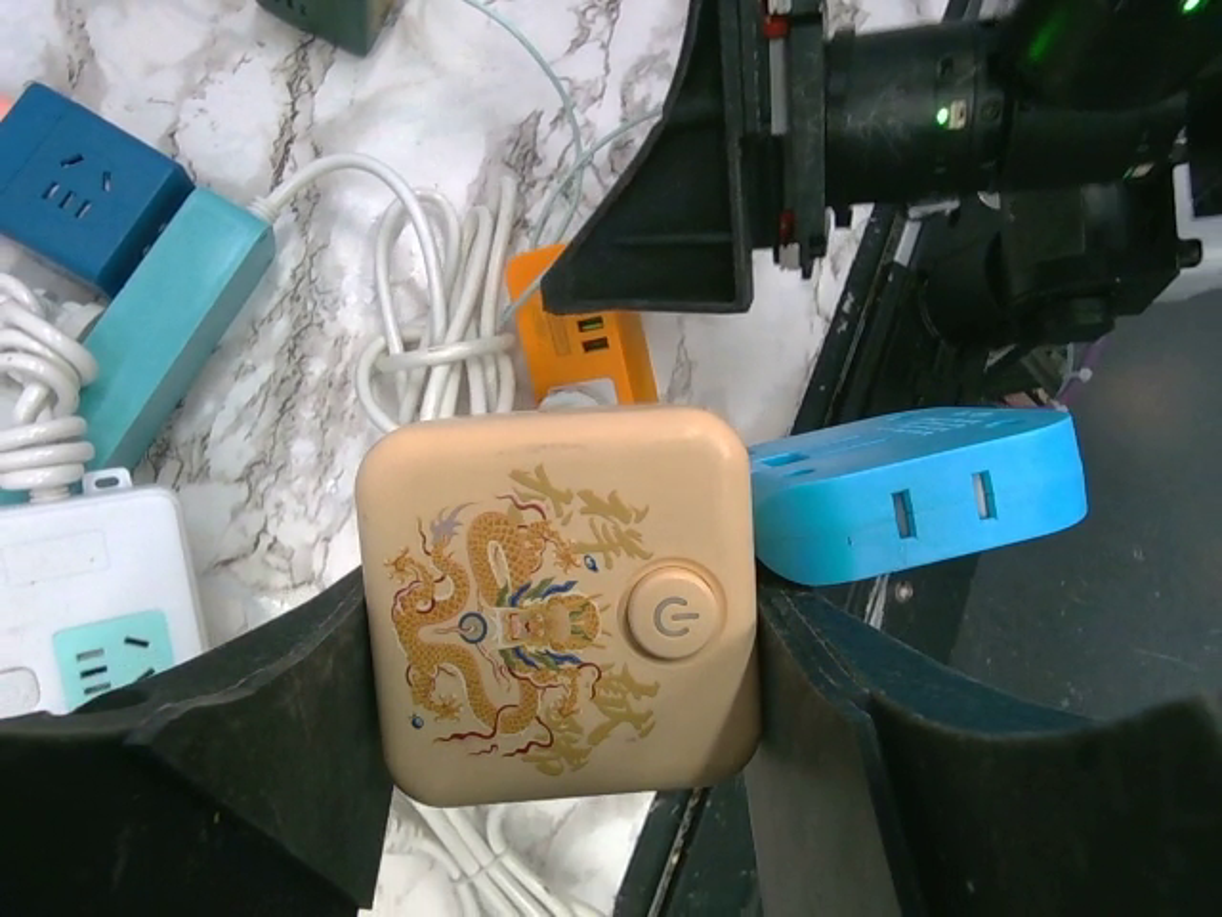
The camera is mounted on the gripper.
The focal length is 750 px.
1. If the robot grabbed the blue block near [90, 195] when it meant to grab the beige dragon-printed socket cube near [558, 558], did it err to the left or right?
left
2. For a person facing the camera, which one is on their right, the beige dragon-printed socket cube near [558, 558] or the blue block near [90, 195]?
the blue block
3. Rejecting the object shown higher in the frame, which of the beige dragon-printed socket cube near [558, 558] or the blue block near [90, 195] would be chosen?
the beige dragon-printed socket cube
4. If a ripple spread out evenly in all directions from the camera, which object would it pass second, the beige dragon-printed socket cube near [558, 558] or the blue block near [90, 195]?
the blue block
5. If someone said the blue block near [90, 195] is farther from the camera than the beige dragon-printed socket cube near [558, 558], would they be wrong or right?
right
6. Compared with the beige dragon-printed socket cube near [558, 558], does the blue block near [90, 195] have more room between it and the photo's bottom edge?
yes
